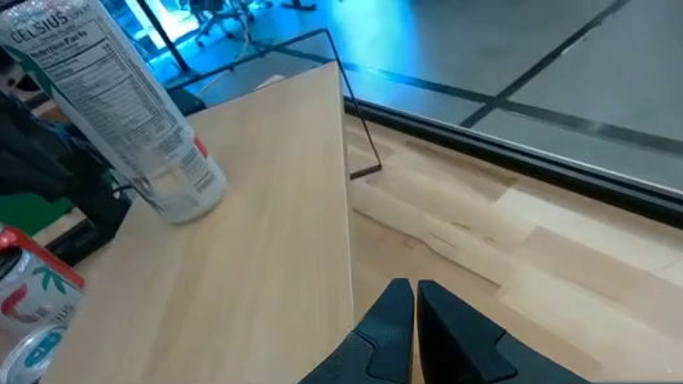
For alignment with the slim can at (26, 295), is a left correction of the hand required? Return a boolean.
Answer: true
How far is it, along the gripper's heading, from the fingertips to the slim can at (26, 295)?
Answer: roughly 19 cm
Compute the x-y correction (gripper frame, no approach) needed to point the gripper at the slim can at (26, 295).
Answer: left 29 cm; down 11 cm
